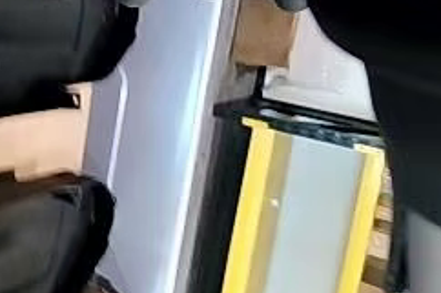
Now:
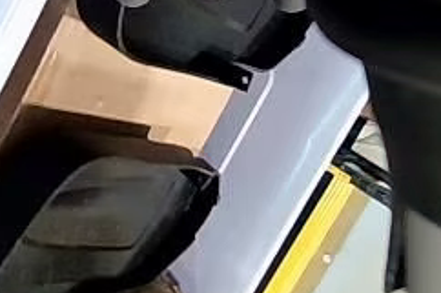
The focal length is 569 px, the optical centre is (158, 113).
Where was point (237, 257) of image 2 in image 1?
[152, 246]
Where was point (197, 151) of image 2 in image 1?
[78, 169]
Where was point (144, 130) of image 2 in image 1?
[8, 173]
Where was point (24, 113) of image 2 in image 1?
out of view
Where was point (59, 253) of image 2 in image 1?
out of view
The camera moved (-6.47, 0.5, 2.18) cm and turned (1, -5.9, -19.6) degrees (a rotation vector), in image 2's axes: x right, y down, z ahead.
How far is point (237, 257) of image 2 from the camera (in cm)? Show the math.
Match in image 1: (152, 246)
Lens distortion: small
Without the rotation = (152, 246) rotated by (-1, 5.9, 19.6) degrees = (163, 257)
Disparity in x = 163 - 237 = -74 px
Pixels from centre = 163 - 158 = 5 px
Depth = (focal length × move right - pixels from centre × move ahead) / disparity = (569 × (-6.47) - 5 × 2.18) / (-74) = (-3681.43 - 10.9) / (-74) = -3692.33 / (-74) = 49.9 cm
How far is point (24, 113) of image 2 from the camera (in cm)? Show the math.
Match in image 1: out of view, so can't triangulate
Depth by eye ≈ 32.7 cm
